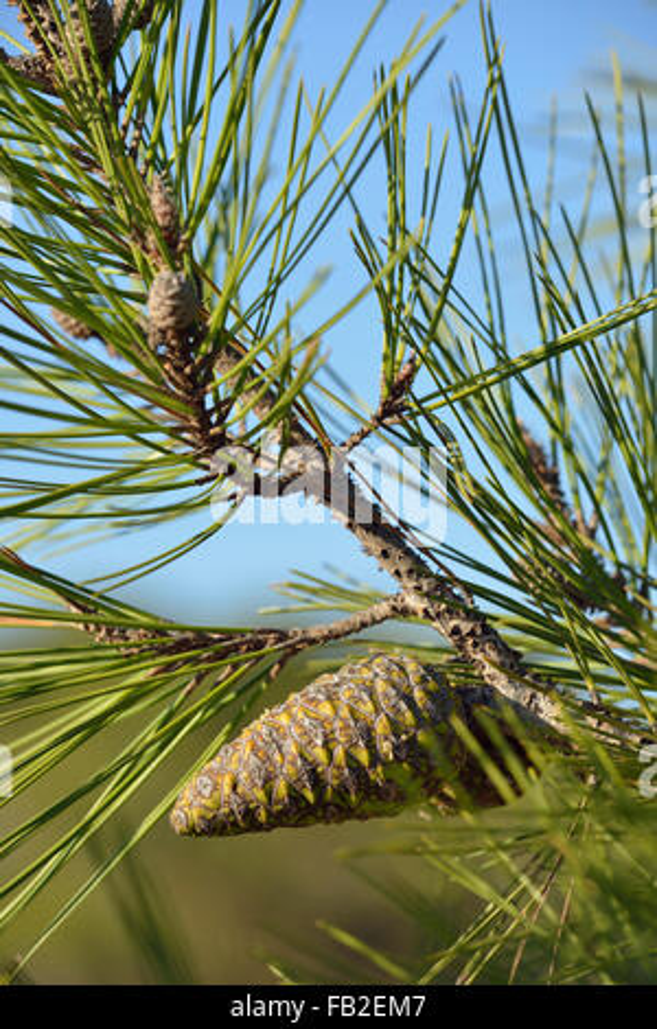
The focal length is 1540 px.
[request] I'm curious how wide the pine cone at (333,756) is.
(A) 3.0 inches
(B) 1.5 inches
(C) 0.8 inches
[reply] B
